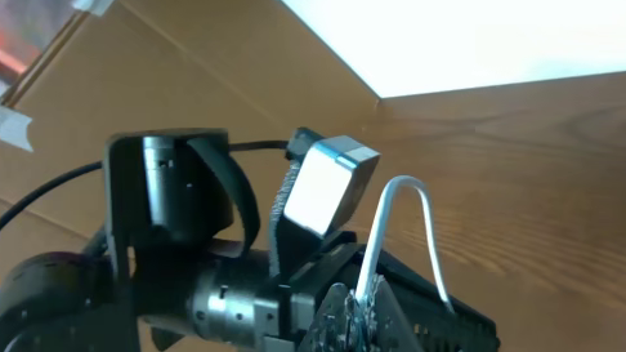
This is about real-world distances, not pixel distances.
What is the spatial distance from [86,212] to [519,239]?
74.4 cm

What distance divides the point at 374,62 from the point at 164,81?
449 mm

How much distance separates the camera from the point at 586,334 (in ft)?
1.45

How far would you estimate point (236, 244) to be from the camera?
0.25 metres

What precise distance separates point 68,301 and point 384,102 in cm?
91.7

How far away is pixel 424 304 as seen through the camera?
0.20 metres

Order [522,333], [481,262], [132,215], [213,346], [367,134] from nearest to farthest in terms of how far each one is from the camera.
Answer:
[132,215], [522,333], [481,262], [213,346], [367,134]

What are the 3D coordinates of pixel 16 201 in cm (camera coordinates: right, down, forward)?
(-51.5, 4.5, 76.8)

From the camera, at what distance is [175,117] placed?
869 mm

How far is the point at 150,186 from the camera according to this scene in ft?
0.76

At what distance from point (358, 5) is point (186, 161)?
674 millimetres

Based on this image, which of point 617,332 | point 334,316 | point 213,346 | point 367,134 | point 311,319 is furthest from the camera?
point 367,134

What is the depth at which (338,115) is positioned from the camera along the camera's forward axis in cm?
102.2

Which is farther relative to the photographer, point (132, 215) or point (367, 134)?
point (367, 134)

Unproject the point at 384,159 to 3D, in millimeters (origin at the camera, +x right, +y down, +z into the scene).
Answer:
(158, -37, 911)

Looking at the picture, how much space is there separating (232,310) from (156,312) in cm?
4.9

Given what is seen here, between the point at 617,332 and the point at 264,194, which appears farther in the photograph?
the point at 264,194

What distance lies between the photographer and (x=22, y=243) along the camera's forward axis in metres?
0.77

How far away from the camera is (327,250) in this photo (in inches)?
9.32

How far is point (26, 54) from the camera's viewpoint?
0.77 meters

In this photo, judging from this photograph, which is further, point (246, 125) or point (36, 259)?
point (246, 125)

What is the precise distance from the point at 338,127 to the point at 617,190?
63.3 centimetres

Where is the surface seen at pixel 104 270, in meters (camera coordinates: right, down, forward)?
(-0.112, 0.051, 0.236)
